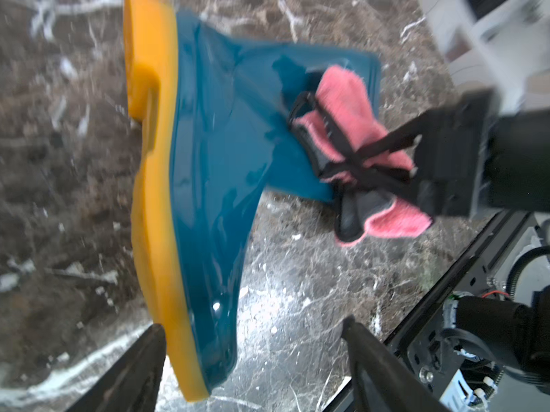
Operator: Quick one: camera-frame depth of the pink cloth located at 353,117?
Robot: Approx. 0.209m.
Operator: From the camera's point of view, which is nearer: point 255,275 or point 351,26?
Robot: Point 255,275.
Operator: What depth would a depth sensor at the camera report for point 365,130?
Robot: Approx. 0.207m.
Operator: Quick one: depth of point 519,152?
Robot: Approx. 0.140m.
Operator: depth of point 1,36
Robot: Approx. 0.147m.
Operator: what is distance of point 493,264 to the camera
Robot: Approx. 0.378m.
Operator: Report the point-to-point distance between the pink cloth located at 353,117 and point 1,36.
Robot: Approx. 0.274m.
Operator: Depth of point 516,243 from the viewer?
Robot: Approx. 0.420m.
